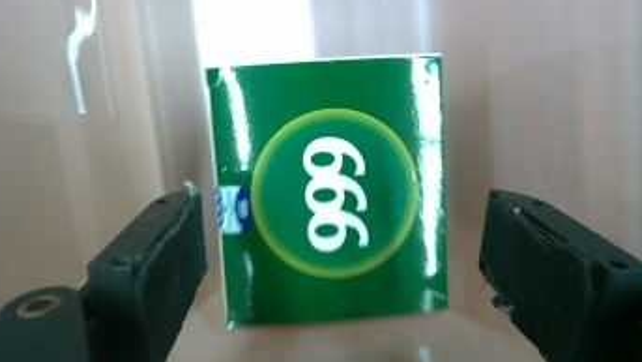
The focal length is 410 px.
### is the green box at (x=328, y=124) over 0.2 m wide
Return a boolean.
false

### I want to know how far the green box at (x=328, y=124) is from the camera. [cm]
12.9 cm from the camera.

